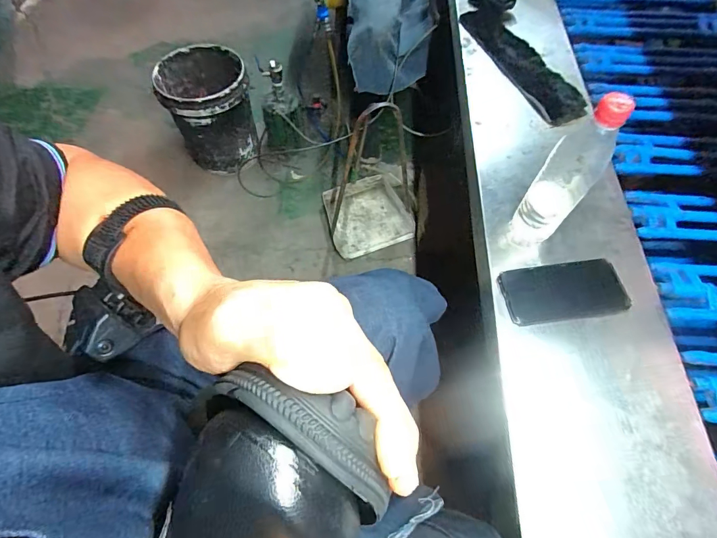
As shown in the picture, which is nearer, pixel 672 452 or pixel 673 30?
pixel 672 452

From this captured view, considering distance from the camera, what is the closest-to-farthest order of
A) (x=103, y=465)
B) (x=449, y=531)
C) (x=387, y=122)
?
(x=103, y=465) < (x=449, y=531) < (x=387, y=122)

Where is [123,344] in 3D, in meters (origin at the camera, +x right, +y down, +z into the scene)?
(-0.165, 0.053, 0.268)

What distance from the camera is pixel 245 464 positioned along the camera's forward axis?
140 mm

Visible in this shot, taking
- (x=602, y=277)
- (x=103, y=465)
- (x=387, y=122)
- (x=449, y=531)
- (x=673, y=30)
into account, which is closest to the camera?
(x=103, y=465)

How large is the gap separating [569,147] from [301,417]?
462 mm

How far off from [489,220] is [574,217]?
13.4 centimetres

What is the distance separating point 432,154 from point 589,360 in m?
1.132

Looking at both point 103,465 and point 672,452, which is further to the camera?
point 672,452

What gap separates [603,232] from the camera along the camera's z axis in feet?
1.994

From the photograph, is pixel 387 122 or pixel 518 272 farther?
pixel 387 122

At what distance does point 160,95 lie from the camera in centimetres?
140.5

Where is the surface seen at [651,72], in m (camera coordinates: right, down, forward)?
(0.661, -0.444, 0.873)

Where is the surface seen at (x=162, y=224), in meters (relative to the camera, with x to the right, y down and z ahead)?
(-0.132, -0.030, 0.256)

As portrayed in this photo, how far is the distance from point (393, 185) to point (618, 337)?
3.956ft

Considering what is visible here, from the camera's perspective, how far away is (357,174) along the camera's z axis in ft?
5.291

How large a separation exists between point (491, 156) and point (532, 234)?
177 millimetres

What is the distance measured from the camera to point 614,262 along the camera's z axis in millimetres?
590

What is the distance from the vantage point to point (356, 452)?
0.489 feet

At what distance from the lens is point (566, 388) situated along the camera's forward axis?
1.628 feet

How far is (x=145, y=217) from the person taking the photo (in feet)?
0.868

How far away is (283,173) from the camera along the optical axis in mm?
1788

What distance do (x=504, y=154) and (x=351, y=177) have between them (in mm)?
975
